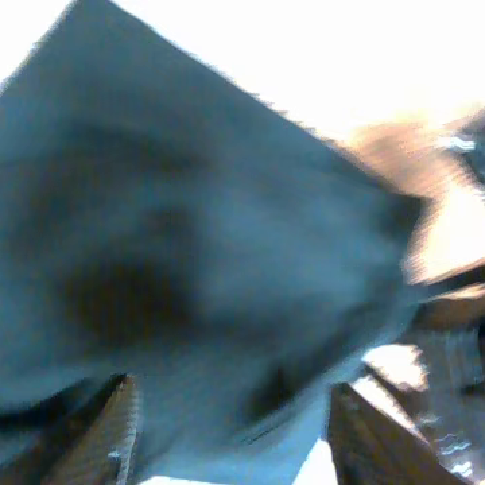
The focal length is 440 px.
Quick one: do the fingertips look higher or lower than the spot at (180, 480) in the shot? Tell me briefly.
In the shot, the fingertips appear higher than the spot at (180, 480).
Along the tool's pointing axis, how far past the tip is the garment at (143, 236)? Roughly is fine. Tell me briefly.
12 centimeters along the approach axis.
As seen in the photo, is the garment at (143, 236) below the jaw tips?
No.
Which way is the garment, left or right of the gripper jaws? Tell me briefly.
Left.
